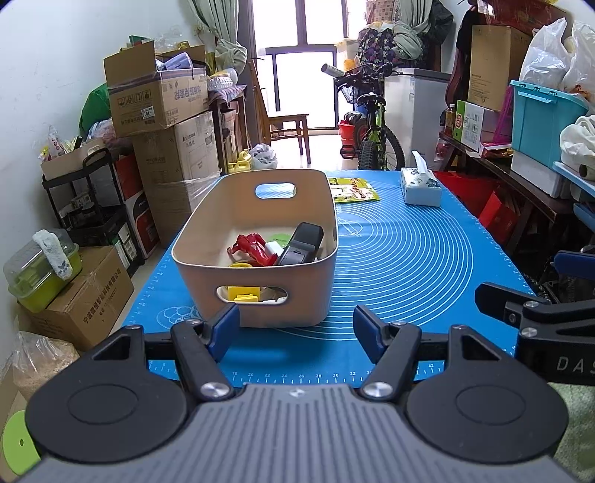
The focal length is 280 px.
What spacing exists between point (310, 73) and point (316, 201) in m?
3.055

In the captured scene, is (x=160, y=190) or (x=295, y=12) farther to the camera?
(x=295, y=12)

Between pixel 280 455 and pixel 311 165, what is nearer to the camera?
pixel 280 455

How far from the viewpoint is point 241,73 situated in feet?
5.911

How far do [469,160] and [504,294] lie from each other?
148.1 centimetres

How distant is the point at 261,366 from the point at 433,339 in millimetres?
260

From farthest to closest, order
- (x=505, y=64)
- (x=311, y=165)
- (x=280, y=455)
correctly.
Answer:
(x=311, y=165)
(x=505, y=64)
(x=280, y=455)

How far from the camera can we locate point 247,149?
198.8 cm

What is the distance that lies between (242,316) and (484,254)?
451 mm

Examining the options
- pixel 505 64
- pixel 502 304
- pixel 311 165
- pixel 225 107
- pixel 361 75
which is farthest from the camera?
pixel 311 165

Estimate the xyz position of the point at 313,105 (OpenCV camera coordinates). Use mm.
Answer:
(184, -1691, 3127)

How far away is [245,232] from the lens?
557 mm

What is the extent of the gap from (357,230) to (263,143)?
175.3cm

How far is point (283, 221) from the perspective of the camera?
56.4 cm

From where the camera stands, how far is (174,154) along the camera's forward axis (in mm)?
1047

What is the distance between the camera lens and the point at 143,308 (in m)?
0.386

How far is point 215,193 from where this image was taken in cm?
47.2

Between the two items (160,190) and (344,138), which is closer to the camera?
(160,190)

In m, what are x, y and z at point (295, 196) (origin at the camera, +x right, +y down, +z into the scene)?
(-0.007, -0.092, 0.545)

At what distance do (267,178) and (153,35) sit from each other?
6.405 ft

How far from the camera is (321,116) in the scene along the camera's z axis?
320.9cm

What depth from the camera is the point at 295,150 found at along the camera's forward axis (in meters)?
2.662

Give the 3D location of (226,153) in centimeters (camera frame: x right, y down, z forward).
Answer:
(-48.1, -59.5, 174.0)
